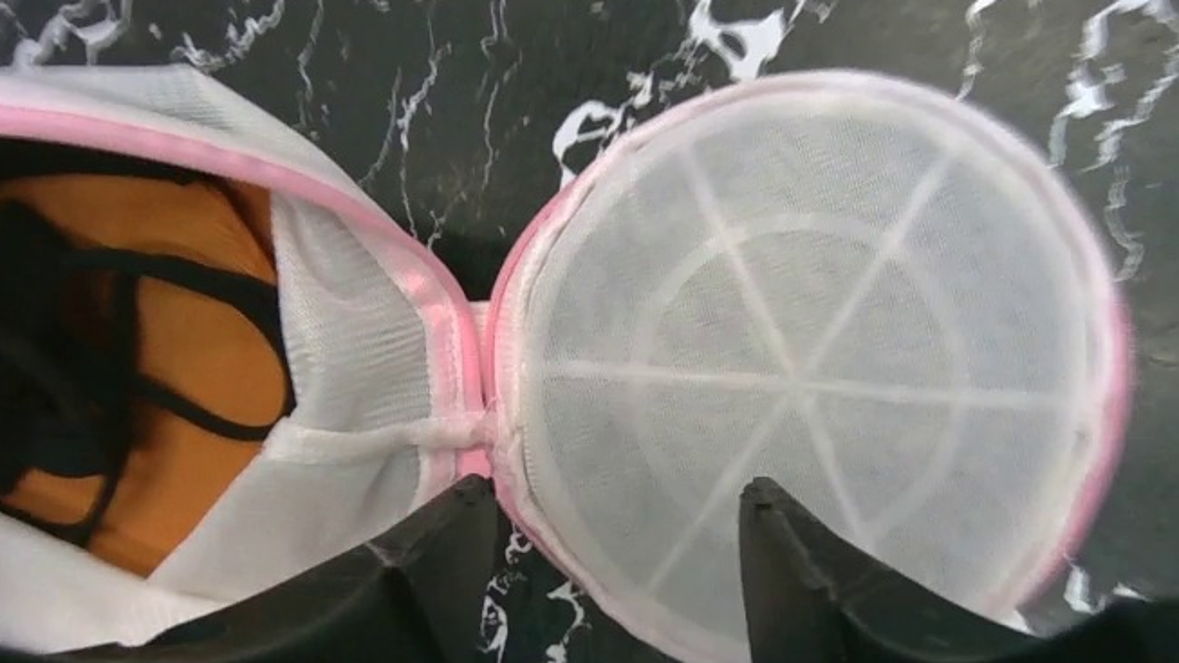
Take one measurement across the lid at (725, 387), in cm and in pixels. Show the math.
True size ≈ 16.1 cm
Opposite edges: (504, 442), (1115, 292)
Apparent size = √((1115 - 504)² + (442 - 292)²) = 629 px
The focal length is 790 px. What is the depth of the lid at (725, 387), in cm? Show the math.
Distance from the camera = focal length × true size / apparent size = 790 × 16.1 / 629 = 20.2 cm
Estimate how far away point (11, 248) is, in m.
0.178
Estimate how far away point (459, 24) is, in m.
0.240
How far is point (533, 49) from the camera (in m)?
0.234
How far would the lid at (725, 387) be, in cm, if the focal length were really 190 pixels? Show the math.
Distance from the camera = focal length × true size / apparent size = 190 × 16.1 / 629 = 4.9 cm
